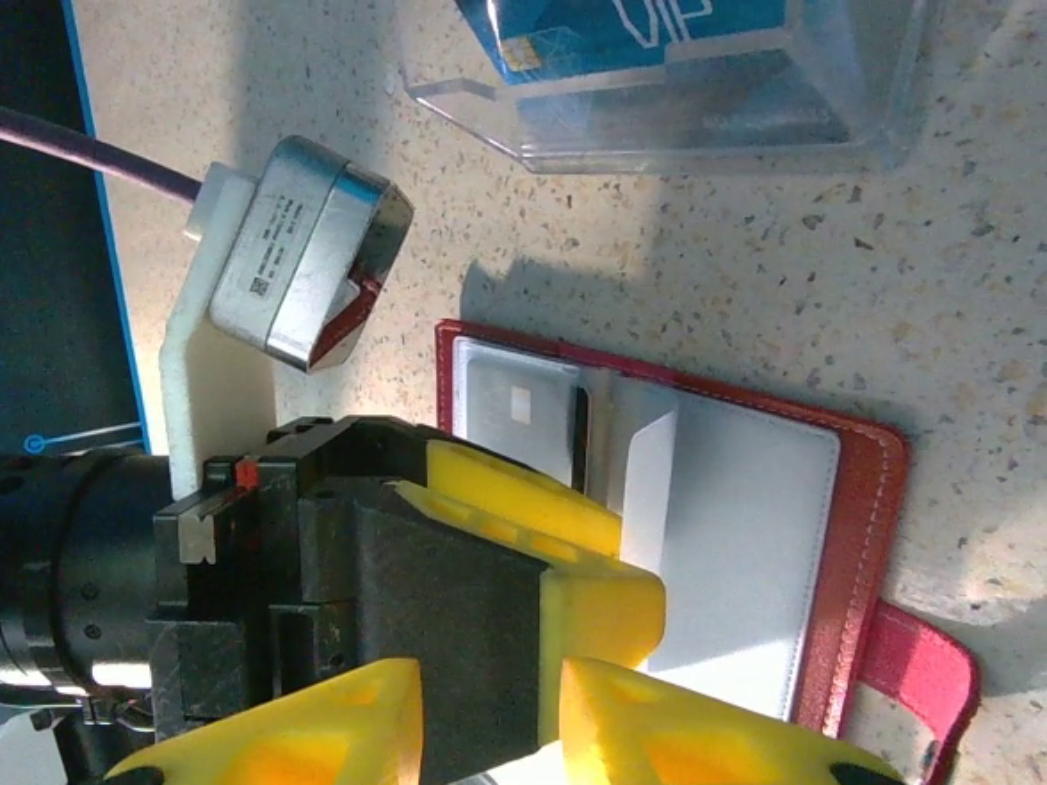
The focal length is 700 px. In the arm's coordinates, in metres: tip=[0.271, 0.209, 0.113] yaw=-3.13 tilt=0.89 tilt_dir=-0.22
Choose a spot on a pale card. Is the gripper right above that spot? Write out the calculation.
Pale card: at (517, 413)
Spot straight below the gripper: (826, 512)
Offset right in the image ≈ -0.099 m
Offset up in the image ≈ 0.004 m
Image right, in the arm's axes = (cos(yaw), sin(yaw)) = (cos(-3.13), sin(-3.13)) = (-1.000, -0.012)
Image up, in the arm's axes = (-sin(yaw), cos(yaw)) = (0.012, -1.000)
Move = offset right * image right + offset up * image up = -0.099 * (-1.000, -0.012) + 0.004 * (0.012, -1.000) = (0.099, -0.003) m
Target = tip + move = (0.271, 0.209) + (0.099, -0.003) = (0.370, 0.206) m
Distance to move = sqrt(0.099^2 + (-0.003)^2) = 0.099 m
Lined up (within 0.02 m)? 0.099 >= 0.02, so no
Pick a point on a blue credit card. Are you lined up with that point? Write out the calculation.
Blue credit card: at (636, 36)
Spot straight below the gripper: (826, 512)
Offset right in the image ≈ -0.040 m
Offset up in the image ≈ 0.097 m
Image right, in the arm's axes = (cos(yaw), sin(yaw)) = (cos(-3.13), sin(-3.13)) = (-1.000, -0.012)
Image up, in the arm's axes = (-sin(yaw), cos(yaw)) = (0.012, -1.000)
Move = offset right * image right + offset up * image up = -0.040 * (-1.000, -0.012) + 0.097 * (0.012, -1.000) = (0.041, -0.097) m
Target = tip + move = (0.271, 0.209) + (0.041, -0.097) = (0.312, 0.112) m
Distance to move = sqrt(0.041^2 + (-0.097)^2) = 0.105 m
Lined up (within 0.02 m)? 0.105 >= 0.02, so no
